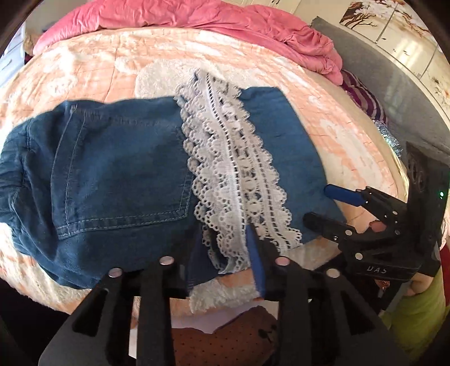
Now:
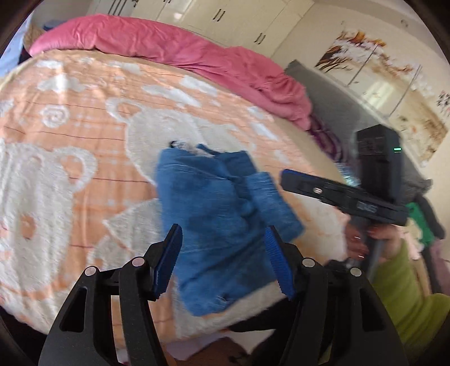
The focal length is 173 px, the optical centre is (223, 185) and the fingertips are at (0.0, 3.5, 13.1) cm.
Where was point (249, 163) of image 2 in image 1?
[282, 98]
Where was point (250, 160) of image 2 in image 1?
[284, 95]
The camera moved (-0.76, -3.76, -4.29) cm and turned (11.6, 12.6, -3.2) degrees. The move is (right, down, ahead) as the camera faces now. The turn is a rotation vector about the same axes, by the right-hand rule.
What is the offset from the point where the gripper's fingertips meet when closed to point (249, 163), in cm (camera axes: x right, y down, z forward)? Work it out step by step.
Same point in image 1: (282, 98)
Lens distortion: too large to triangulate
Depth ≈ 30.9 cm
Right of the camera = (x − centre x) × depth ÷ focal length = (249 − 223) × 30.9 ÷ 173 = 4.6 cm
Down from the camera = (y − centre y) × depth ÷ focal length = (163 − 185) × 30.9 ÷ 173 = -3.9 cm
Offset = (right, down, depth) − fingertips = (4.6, -3.9, 30.9) − (0.0, 3.5, 13.1) = (4.6, -7.4, 17.8) cm
Would closing now pinch that exact spot? no
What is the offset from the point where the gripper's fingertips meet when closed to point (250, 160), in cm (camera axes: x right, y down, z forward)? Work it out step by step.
Same point in image 1: (284, 95)
Lens distortion: too large to triangulate
Depth ≈ 31.7 cm
Right of the camera ≈ 5.1 cm
Down from the camera ≈ -4.7 cm
Offset = (right, down, depth) − fingertips = (5.1, -4.7, 31.7) − (0.0, 3.5, 13.1) = (5.1, -8.2, 18.6) cm
Would closing now pinch that exact spot? no
